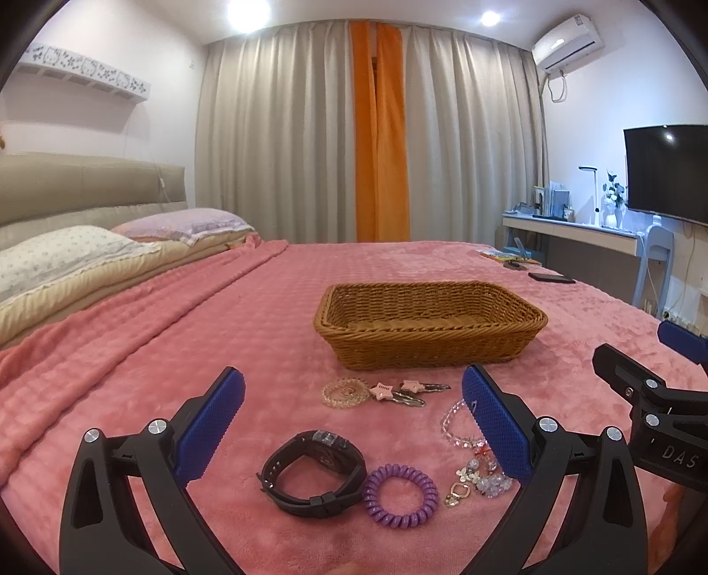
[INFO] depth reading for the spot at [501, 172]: 1.9 m
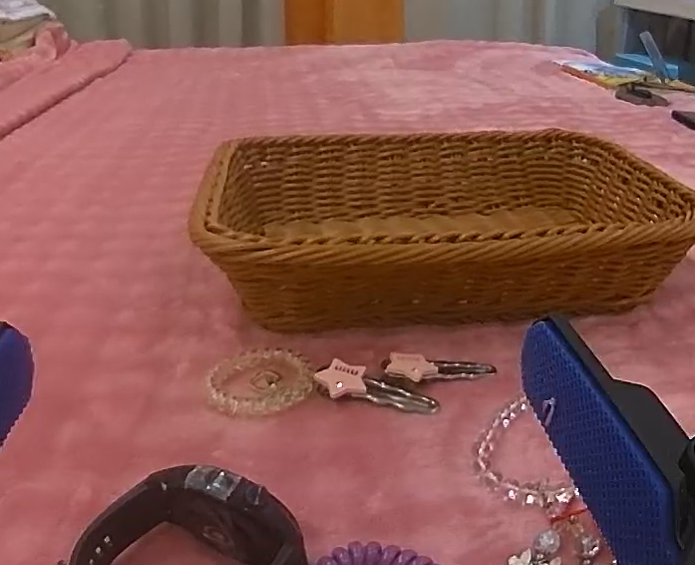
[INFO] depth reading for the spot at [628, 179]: 0.4 m
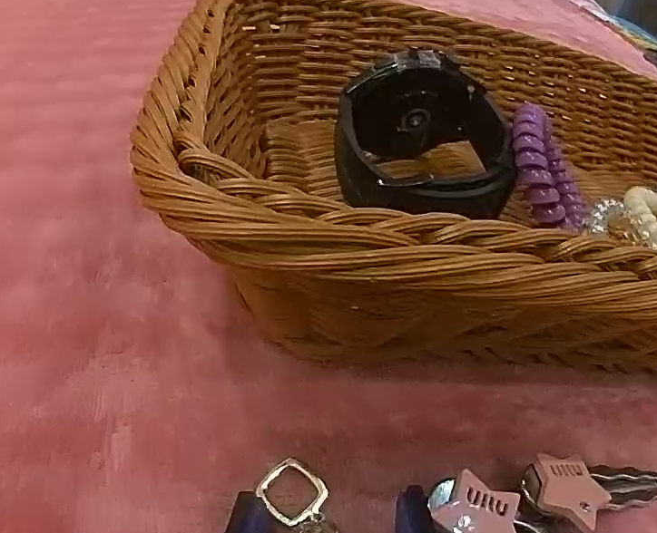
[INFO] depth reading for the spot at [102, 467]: 0.1 m
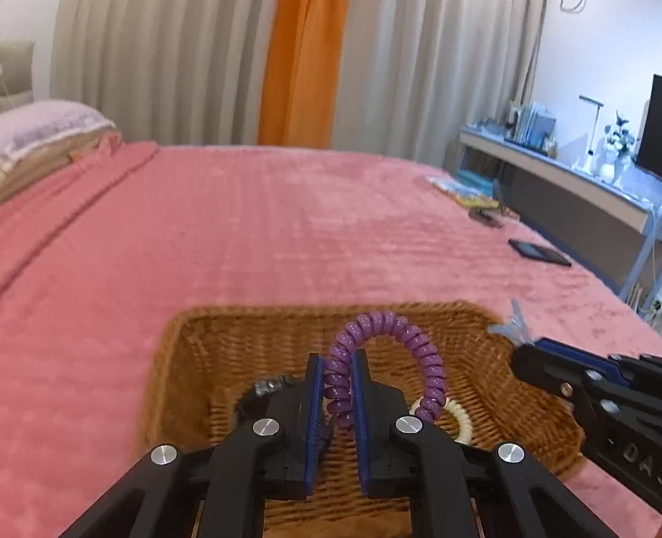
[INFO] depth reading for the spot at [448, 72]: 1.7 m
